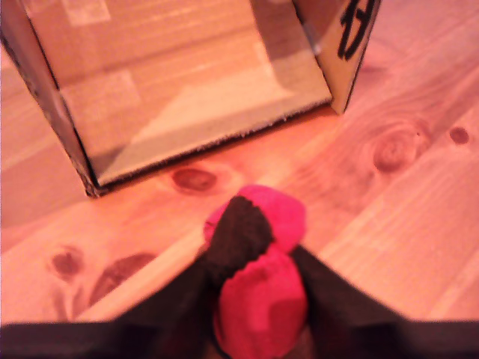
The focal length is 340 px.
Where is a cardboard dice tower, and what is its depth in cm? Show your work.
Position in the image: (140, 85)
Endpoints: (35, 98), (348, 98)
Apparent size = 348 - 35 = 313 px
Actual size ≈ 15.4 cm
Depth = focal length × actual size / apparent size = 340 × 15.4 / 313 = 16.7 cm
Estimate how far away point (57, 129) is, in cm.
13.3
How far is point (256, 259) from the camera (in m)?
0.10
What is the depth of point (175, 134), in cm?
17.3
